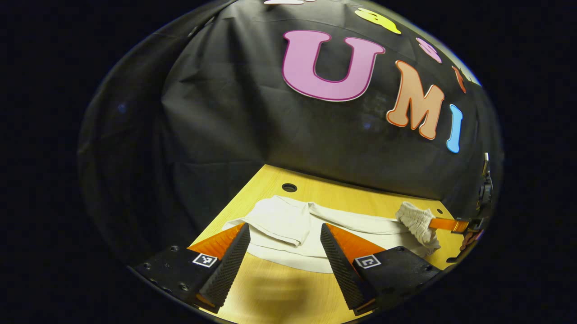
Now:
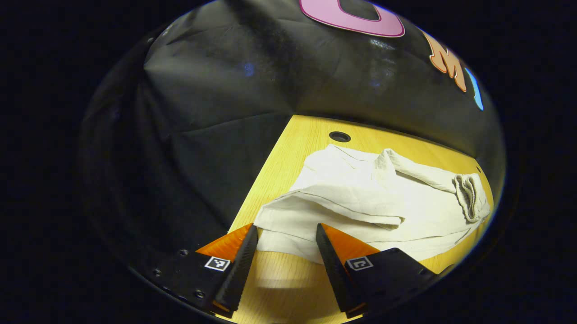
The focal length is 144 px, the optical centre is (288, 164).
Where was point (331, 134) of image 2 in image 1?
[284, 185]
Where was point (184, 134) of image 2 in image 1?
[184, 165]
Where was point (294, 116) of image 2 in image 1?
[264, 165]
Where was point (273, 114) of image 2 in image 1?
[250, 162]
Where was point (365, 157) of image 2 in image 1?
[298, 204]
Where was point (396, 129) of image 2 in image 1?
[345, 181]
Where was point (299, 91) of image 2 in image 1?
[269, 149]
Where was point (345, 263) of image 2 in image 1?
on the gripper
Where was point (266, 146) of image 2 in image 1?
[240, 185]
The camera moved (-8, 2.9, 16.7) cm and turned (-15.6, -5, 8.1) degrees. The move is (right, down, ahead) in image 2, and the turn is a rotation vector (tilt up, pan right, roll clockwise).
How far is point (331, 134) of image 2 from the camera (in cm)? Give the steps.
Same point in image 1: (284, 185)
Lens distortion: too large to triangulate
Depth by eye ~ 36.4 cm
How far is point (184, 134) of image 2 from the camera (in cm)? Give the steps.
Same point in image 1: (184, 165)
Lens distortion: too large to triangulate
Depth by eye ~ 33.2 cm
